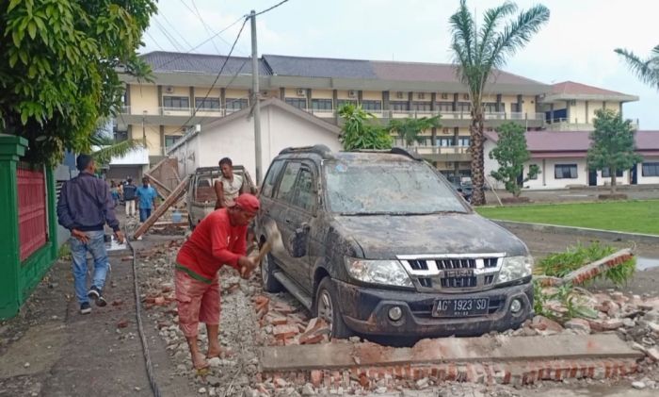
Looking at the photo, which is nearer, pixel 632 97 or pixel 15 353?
pixel 15 353

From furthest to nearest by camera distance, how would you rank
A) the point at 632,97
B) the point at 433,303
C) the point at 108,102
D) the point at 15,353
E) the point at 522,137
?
the point at 632,97
the point at 522,137
the point at 108,102
the point at 15,353
the point at 433,303

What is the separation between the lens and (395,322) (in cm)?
481

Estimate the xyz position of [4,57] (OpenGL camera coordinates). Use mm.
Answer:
(-3344, 1442, -6301)

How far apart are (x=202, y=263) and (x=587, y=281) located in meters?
5.33

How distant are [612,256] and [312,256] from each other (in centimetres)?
442

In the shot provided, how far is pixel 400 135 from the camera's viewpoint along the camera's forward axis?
44906 millimetres

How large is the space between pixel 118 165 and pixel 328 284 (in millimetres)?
41757

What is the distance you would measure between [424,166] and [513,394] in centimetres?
290

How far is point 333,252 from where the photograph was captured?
5.27 m

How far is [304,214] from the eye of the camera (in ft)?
21.0

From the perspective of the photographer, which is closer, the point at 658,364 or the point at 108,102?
the point at 658,364

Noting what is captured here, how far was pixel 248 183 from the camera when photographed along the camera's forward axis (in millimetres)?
14766

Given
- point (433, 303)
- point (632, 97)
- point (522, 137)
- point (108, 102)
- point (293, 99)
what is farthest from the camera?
point (632, 97)

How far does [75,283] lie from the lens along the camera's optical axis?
7121 millimetres

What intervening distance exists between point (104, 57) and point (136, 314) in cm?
342

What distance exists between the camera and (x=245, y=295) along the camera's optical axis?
7969 millimetres

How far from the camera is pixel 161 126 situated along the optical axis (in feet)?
157

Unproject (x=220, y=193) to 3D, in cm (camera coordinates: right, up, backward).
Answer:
(-164, 7, -926)

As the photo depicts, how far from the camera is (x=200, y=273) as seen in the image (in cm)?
486

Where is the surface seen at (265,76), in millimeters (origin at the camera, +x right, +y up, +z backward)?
(-5175, 9890, -49906)

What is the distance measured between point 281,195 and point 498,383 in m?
3.68

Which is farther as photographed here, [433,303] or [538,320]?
[538,320]
